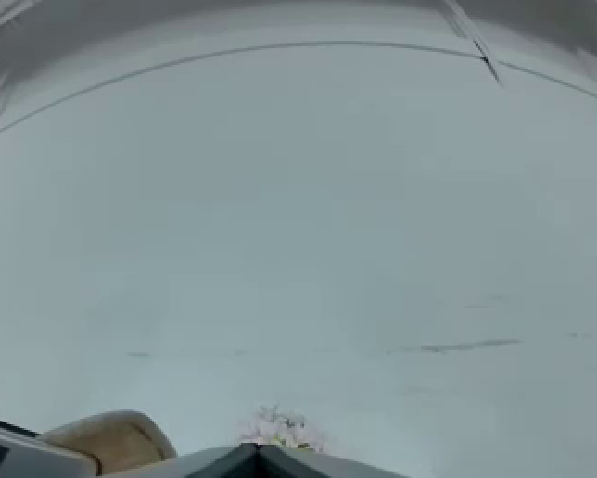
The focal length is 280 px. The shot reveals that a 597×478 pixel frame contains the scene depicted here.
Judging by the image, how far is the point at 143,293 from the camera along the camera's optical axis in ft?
2.119

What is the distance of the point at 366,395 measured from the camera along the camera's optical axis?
0.551m

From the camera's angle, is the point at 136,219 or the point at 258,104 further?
the point at 258,104

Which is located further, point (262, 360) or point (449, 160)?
point (449, 160)

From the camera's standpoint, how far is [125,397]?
0.535m

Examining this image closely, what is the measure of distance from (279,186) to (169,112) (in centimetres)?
49.3

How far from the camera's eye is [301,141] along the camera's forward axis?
0.819 meters

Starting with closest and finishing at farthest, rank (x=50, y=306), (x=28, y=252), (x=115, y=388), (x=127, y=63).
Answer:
(x=115, y=388), (x=50, y=306), (x=28, y=252), (x=127, y=63)

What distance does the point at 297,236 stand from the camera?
703mm

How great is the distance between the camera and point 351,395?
1.807 feet

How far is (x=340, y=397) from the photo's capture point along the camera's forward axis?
21.61 inches

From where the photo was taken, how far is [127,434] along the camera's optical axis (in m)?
0.138

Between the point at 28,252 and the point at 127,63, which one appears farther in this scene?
the point at 127,63

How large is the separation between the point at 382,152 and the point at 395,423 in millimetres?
697

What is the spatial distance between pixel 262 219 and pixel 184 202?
0.227 m

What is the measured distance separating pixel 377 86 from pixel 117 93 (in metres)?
0.939

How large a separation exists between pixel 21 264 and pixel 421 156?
130.8 cm

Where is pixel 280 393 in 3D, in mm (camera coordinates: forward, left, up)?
(551, 33, -337)

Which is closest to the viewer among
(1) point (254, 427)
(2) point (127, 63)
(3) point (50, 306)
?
(1) point (254, 427)

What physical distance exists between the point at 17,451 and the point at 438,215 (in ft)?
2.783

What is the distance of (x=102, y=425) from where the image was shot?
0.134 metres

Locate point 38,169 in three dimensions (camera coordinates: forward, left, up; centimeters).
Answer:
(84.2, 97.8, 33.5)

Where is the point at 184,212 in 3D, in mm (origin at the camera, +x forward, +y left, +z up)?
(736, 305, 82)
